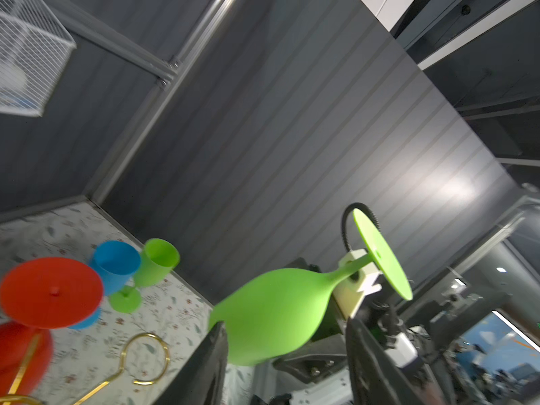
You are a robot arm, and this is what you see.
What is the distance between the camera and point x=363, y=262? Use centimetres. Looks like 18.6 centimetres.
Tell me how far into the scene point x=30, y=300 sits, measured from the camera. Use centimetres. Roughly 21.7 centimetres.
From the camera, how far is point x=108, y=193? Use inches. I'd say 31.8 inches.
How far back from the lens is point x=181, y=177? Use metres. It's about 0.760 metres away.
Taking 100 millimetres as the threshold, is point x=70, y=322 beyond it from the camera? yes
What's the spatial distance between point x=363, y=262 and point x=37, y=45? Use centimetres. Straight line: 40.7 centimetres.
